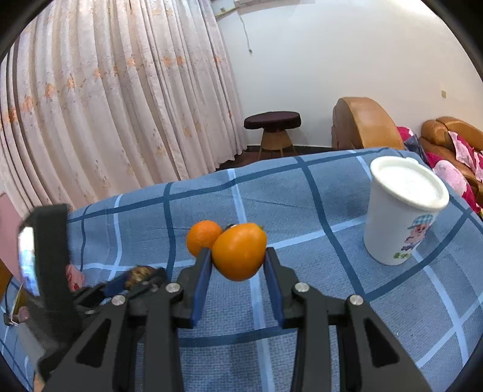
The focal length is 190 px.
7cm wide hole, the larger orange at (238,251) pass or not
Reply YES or NO. -> YES
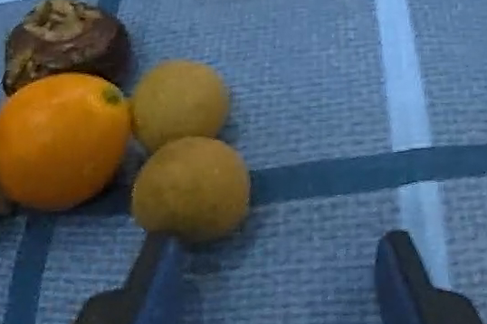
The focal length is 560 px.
1cm wide hole, the small yellow-green fruit at (194,189) pass or not
Reply YES or NO. -> NO
